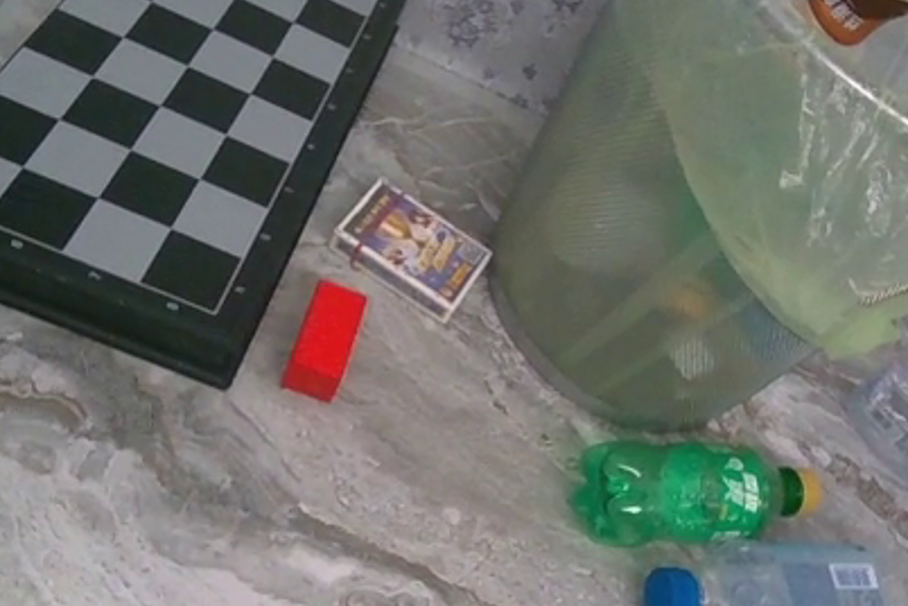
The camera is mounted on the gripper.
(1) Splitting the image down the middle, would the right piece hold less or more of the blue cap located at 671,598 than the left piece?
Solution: more
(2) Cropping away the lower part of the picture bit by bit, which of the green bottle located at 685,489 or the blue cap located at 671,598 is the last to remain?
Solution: the green bottle
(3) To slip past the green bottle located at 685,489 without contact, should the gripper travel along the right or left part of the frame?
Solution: left
